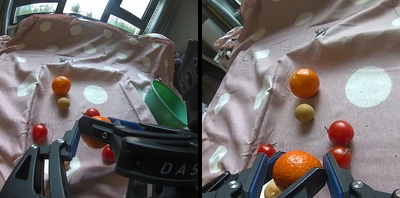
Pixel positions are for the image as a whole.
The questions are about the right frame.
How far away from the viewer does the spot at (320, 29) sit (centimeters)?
The spot at (320, 29) sits about 35.2 cm away.
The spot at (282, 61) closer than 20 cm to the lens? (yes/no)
no
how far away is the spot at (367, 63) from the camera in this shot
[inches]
Depth: 8.4 in.
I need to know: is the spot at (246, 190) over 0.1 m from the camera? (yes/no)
no
